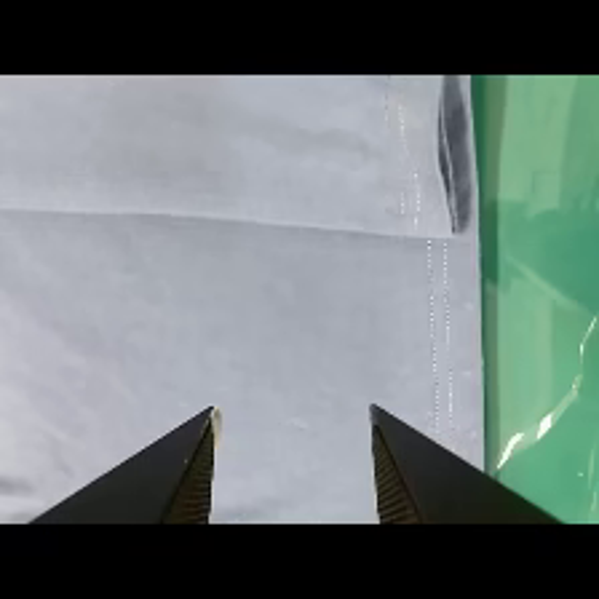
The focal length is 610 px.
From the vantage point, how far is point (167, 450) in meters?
0.136

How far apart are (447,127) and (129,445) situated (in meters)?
0.250

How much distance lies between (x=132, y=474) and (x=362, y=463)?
20.6 cm

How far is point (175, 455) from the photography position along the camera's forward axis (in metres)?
0.134

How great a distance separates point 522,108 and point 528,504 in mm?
188

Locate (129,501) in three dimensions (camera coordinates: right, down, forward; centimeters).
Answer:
(-2.4, 3.1, 11.2)

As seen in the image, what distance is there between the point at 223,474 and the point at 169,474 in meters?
0.229

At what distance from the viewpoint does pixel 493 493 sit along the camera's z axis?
0.368 ft

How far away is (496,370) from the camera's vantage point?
0.287m

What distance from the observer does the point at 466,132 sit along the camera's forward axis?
0.250 meters

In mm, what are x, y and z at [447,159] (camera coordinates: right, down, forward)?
(78, -72, 255)

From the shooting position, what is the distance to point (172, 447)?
5.42 inches

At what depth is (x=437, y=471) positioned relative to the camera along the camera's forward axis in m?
0.122

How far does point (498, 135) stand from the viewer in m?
0.248

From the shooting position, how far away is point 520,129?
246 millimetres

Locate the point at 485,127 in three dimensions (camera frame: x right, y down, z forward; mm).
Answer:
(91, -83, 248)
